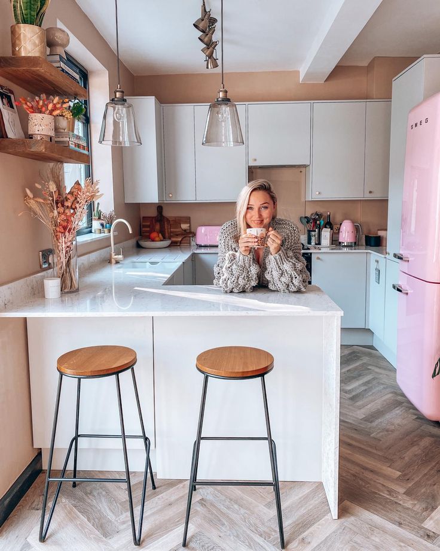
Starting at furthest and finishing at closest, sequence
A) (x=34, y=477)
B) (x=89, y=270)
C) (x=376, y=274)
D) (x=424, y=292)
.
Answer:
(x=376, y=274) > (x=89, y=270) > (x=424, y=292) > (x=34, y=477)

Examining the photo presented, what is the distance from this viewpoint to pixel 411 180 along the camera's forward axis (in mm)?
2721

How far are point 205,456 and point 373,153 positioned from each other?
3391 mm

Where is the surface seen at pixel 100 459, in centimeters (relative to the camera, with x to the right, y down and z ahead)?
(-59, 90, 223)

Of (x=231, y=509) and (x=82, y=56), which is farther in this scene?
(x=82, y=56)

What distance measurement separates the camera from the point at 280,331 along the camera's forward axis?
2.05 m

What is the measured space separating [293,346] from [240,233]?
25.9 inches

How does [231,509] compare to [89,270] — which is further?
[89,270]

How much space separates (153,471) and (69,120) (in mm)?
1757

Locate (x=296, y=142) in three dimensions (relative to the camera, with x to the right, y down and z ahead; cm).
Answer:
(74, -129, 439)

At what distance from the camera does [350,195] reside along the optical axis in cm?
445

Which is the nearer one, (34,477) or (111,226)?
(34,477)

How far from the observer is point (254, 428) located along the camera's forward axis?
6.88 ft

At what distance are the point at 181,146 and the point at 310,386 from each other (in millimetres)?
3097

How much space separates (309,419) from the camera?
2086 mm

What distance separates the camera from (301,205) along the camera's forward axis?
4.76 m

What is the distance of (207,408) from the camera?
2096 mm

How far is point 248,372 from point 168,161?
3.27 metres

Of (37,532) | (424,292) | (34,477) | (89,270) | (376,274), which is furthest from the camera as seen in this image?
(376,274)

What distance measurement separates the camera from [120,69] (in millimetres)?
4148

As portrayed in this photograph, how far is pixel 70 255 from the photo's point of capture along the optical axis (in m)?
2.28

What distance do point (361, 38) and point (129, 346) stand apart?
3373 millimetres

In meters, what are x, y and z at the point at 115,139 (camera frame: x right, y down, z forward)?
(-0.47, -0.61, 2.04)
